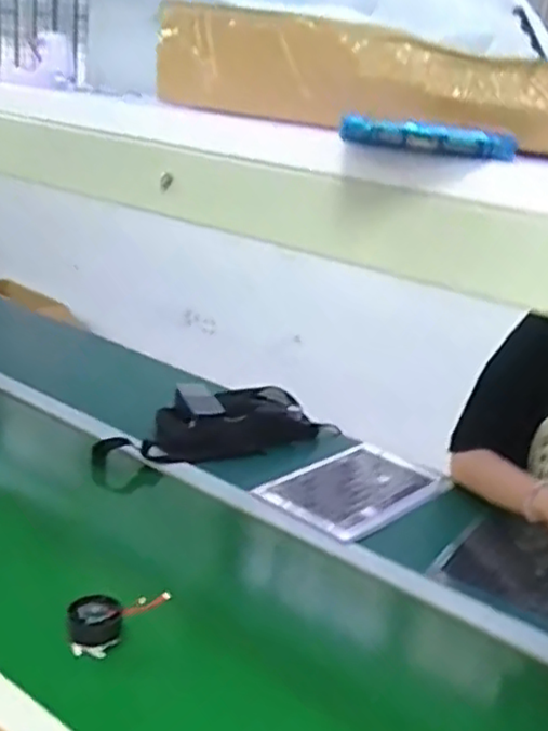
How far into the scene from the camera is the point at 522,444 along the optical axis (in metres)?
1.197

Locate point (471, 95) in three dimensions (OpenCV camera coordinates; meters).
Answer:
(0.123, -0.167, 0.480)

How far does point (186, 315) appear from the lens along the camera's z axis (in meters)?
2.913

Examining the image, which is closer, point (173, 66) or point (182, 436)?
point (173, 66)

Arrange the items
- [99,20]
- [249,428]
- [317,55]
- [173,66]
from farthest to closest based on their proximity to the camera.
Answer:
[99,20], [249,428], [173,66], [317,55]

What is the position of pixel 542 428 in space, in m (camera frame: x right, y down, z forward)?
(0.405, 0.096, 1.128)

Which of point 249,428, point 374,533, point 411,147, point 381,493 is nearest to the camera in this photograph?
point 411,147

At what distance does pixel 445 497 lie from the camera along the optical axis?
3.648ft

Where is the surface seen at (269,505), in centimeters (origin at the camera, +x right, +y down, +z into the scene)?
(-0.6, 19.9, 106.2)

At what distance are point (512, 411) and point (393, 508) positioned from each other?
26.9 centimetres

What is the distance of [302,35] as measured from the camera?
51.0 centimetres

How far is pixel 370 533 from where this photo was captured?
1.002 m

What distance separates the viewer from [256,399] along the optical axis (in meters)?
1.335

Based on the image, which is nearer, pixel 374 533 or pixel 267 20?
pixel 267 20

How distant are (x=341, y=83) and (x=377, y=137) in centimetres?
19.3

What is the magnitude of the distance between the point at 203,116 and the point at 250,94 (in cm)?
8.9

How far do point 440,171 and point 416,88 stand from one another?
17.3cm

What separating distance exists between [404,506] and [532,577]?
0.673 ft

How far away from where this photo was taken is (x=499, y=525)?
1073 mm

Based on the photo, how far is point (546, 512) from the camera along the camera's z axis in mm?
983

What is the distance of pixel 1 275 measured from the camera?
2786 millimetres

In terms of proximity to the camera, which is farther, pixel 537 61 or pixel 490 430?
pixel 490 430

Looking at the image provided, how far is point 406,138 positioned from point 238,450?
892mm
